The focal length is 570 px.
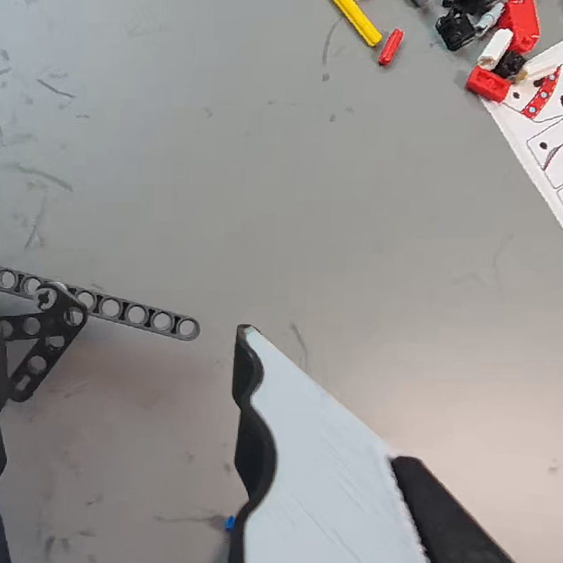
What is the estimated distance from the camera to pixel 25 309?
175 mm

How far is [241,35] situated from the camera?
0.793 feet

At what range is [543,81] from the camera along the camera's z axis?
300 mm

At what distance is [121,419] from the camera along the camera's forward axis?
0.588ft

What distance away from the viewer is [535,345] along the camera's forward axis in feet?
0.857

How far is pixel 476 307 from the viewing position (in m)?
0.254

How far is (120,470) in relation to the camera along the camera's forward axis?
0.572 feet

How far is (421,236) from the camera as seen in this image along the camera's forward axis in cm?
25.3
